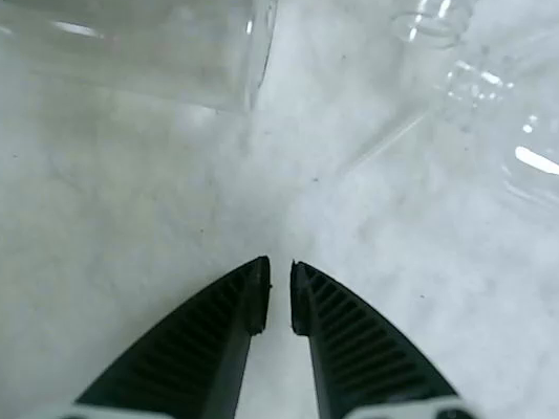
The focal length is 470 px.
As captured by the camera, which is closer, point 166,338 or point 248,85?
point 166,338

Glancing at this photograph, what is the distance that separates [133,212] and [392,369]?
0.088m

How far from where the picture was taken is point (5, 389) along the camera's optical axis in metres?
0.142

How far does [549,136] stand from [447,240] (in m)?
0.043

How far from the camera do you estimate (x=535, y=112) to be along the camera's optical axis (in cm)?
14.0

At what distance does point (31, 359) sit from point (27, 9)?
103mm

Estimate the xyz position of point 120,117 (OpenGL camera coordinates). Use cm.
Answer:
(-4.7, 2.7, -14.1)

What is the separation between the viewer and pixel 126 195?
142 millimetres

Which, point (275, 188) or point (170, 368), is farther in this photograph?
point (275, 188)

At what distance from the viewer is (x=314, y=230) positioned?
14.1 centimetres

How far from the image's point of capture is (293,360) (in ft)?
0.465

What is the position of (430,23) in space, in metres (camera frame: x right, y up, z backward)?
(0.045, 0.055, -0.140)

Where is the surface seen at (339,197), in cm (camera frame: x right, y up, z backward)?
(1.8, 0.4, -14.1)

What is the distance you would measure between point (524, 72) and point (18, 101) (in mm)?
150

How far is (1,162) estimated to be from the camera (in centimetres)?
14.2

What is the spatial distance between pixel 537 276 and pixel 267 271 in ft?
0.267

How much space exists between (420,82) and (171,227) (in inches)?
3.38

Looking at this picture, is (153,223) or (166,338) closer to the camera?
(166,338)

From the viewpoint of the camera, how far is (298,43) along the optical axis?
14.0 cm

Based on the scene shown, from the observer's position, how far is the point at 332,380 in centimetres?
8.9

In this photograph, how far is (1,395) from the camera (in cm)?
14.3
